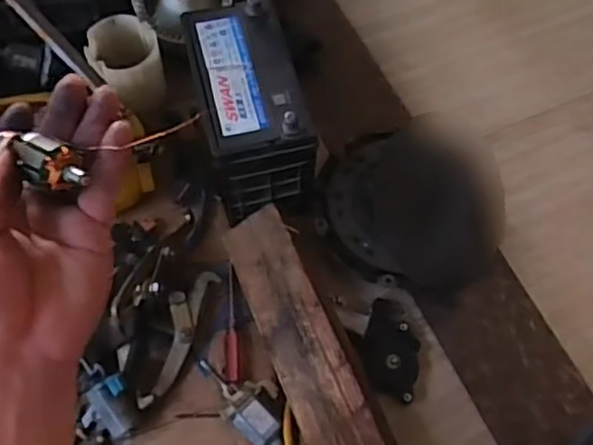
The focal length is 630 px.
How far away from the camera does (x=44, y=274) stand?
1.031 ft

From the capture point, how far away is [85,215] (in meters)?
0.333

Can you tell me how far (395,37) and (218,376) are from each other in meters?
0.665

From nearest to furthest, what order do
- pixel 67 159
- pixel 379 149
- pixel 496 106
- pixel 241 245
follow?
1. pixel 67 159
2. pixel 241 245
3. pixel 379 149
4. pixel 496 106

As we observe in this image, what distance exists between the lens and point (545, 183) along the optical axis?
3.204 ft

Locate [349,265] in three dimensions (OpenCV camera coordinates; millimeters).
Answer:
(76, 62, 895)

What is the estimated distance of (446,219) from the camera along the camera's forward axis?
35.38 inches

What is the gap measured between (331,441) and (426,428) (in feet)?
0.420

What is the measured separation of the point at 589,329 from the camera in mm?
844

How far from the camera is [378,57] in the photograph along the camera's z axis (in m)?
1.080

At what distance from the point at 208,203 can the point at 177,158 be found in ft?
0.287

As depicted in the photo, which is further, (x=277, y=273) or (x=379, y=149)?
(x=379, y=149)

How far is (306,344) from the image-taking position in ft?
2.518

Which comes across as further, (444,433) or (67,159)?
(444,433)

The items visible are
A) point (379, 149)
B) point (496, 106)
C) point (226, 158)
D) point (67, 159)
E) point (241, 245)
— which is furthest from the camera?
point (496, 106)

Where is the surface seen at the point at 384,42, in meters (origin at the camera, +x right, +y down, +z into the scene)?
(0.156, -0.318, 1.101)

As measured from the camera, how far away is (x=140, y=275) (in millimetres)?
787

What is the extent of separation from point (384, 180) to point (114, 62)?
443 mm

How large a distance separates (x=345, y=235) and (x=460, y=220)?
0.170 m

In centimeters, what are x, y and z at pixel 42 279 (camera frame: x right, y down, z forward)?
(-12.3, 2.8, 31.2)

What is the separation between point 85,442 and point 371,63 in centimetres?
71.4

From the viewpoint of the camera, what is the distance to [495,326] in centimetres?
83.9

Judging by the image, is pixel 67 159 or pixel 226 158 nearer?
pixel 67 159
